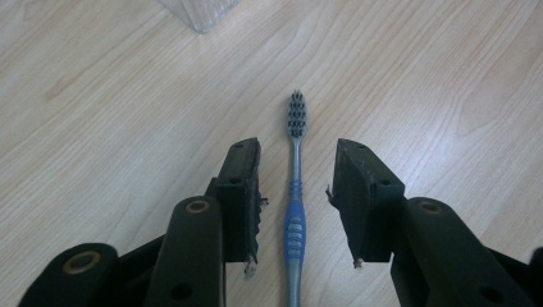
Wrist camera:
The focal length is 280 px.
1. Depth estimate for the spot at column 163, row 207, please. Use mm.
Roughly 170 millimetres
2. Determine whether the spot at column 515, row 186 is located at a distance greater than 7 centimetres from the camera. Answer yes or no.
Yes
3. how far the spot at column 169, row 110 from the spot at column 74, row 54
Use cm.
Roughly 7.8 centimetres
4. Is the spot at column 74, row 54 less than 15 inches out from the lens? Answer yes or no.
Yes
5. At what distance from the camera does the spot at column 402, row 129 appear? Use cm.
Roughly 17.9 centimetres
